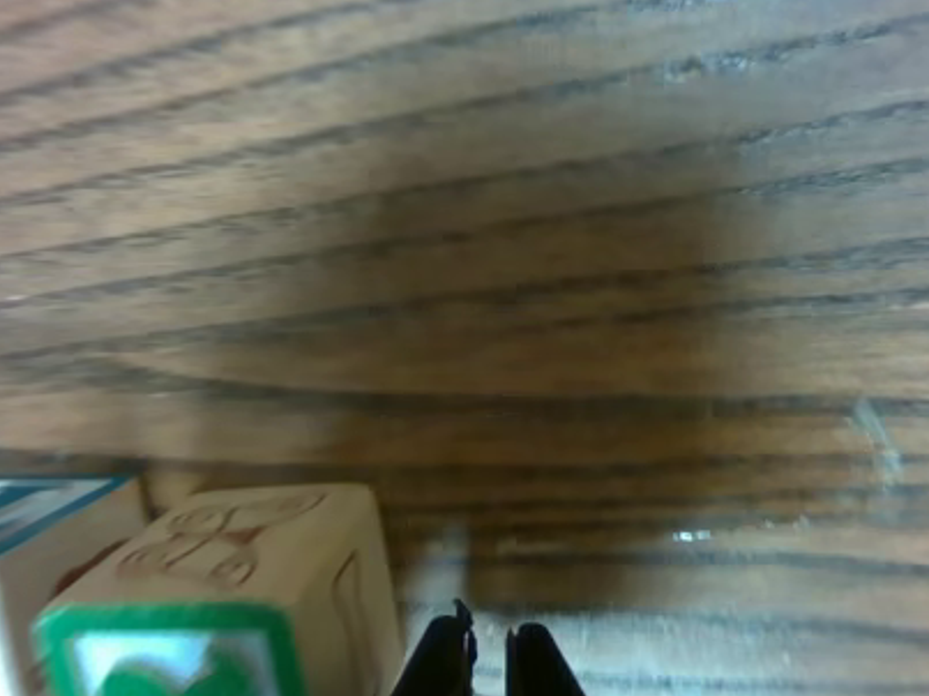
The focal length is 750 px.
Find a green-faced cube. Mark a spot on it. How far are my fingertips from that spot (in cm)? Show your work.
Where the fingertips would meet: pixel (508, 661), depth ≈ 9.5 cm
Green-faced cube: pixel (222, 641), depth ≈ 7.7 cm
Ahead = object depth - fingertip depth = 7.7 - 9.5 = -1.8 cm
Right of the fingertips ≈ -3.0 cm
Down from the fingertips ≈ -0.8 cm
Straight-line distance = sqrt(ahead^2 + right^2 + down^2) = sqrt((-1.8)^2 + (-3.0)^2 + (-0.8)^2) = 3.6 cm
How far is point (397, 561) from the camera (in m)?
0.107
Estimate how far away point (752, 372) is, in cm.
9.4
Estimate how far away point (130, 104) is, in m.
0.096
